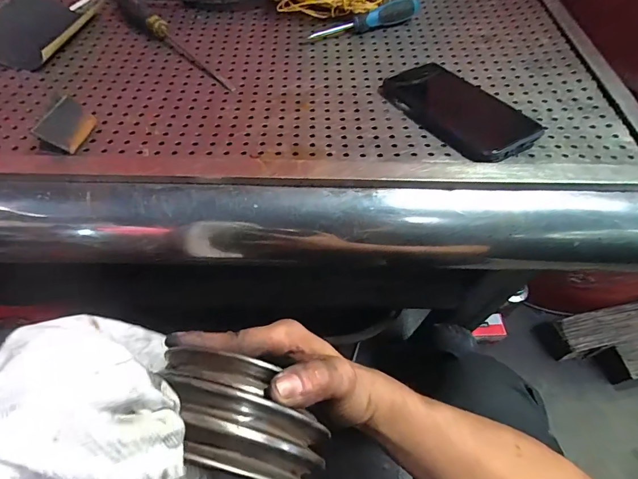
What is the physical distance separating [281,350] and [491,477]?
0.186 m

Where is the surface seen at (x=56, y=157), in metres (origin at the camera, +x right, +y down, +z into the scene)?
(-0.239, -0.075, 0.342)

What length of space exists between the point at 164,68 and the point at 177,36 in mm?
80

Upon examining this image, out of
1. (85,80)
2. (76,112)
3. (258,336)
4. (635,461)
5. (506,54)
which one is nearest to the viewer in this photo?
(258,336)

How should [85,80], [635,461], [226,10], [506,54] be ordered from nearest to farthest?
[85,80]
[506,54]
[226,10]
[635,461]

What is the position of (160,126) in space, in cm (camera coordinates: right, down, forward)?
(-16.3, -11.7, 38.7)

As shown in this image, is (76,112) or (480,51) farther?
(480,51)

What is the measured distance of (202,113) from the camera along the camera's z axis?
40.5 cm

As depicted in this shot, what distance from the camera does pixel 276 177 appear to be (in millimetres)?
334

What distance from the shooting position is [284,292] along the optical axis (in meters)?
0.833

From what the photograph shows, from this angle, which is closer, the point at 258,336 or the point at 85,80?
the point at 258,336

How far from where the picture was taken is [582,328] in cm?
87.6

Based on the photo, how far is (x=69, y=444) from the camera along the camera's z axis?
0.473 feet

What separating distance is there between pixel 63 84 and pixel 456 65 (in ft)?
1.541

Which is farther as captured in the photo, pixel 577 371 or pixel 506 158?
pixel 577 371

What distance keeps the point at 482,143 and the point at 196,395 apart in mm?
326

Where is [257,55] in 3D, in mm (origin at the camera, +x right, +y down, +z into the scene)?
(-78, -234, 480)

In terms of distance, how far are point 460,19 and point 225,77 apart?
349 millimetres

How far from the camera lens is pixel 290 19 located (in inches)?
21.06

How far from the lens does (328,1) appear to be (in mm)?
503

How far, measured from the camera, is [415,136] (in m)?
0.386

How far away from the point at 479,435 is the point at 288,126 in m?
0.331

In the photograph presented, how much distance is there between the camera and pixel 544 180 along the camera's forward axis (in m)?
0.343
